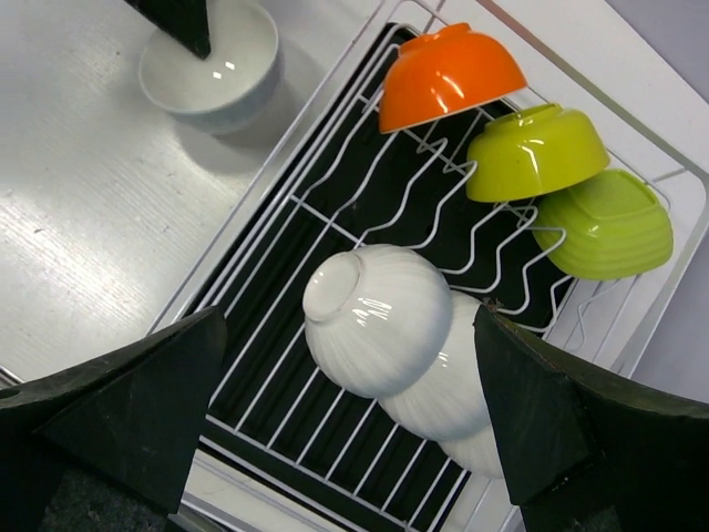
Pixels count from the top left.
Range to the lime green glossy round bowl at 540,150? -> roughly 31.4 cm
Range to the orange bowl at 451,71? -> roughly 29.8 cm
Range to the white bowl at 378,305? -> roughly 28.6 cm
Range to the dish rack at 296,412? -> roughly 37.0 cm
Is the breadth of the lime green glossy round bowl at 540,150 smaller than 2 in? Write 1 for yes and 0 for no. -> 0
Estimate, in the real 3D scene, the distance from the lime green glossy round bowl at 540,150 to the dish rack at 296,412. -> roughly 28.5 cm
